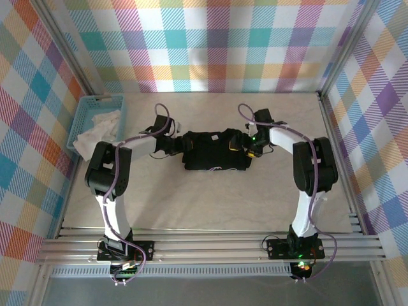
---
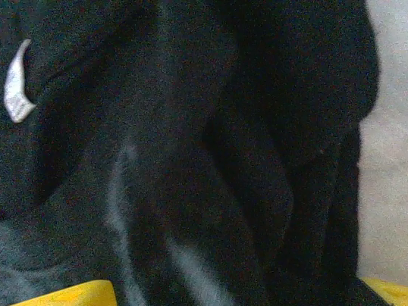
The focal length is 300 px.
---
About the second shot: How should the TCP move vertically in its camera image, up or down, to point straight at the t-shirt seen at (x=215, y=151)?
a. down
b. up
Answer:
b
